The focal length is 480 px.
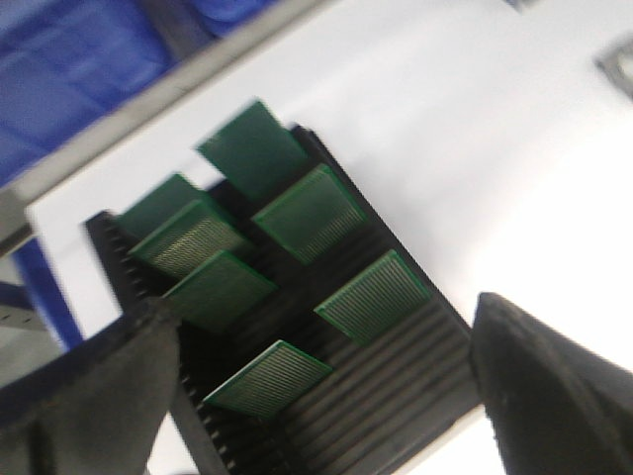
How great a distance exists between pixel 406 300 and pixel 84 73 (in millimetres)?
310

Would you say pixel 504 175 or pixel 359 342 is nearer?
pixel 359 342

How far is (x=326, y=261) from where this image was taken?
369mm

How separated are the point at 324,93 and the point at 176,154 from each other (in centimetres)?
15.1

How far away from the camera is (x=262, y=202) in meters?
0.394

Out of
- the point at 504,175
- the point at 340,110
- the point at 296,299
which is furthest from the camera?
the point at 340,110

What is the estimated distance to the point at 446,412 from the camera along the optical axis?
0.319 metres

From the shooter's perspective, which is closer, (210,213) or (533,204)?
(210,213)

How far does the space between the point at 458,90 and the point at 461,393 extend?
0.822 feet

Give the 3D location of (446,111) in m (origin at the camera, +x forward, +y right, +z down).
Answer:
(0.421, 0.112, -0.090)

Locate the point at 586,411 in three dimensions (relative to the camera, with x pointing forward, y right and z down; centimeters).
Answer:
(7.1, 3.9, 2.8)

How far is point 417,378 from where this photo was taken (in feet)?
1.081

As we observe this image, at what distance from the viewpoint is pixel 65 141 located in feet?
1.483

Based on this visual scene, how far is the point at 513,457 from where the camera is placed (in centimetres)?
9.2

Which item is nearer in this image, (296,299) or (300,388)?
(300,388)

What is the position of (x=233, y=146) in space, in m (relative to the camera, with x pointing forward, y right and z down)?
(0.355, -0.061, -0.050)

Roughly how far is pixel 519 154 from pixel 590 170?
0.053 m

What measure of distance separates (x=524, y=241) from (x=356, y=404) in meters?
0.177

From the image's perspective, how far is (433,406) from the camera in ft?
1.057

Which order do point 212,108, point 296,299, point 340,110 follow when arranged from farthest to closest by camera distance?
point 212,108 > point 340,110 > point 296,299

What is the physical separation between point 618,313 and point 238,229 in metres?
0.287

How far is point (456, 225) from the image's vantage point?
390mm

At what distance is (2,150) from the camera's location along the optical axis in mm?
413
